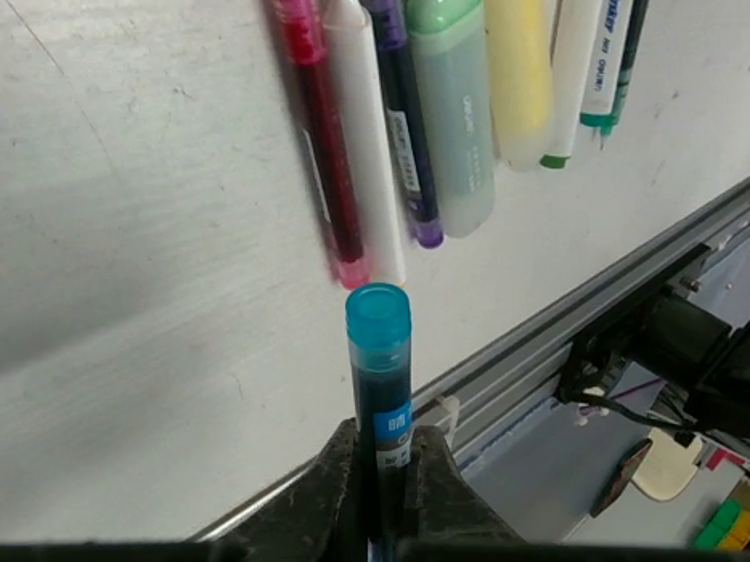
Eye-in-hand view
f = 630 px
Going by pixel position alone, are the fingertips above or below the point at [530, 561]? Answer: Above
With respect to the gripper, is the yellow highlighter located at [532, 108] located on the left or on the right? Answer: Right
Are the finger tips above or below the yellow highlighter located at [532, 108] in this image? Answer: Below
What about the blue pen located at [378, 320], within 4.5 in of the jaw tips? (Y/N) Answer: Y
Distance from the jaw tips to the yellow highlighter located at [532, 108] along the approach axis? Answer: 116 mm
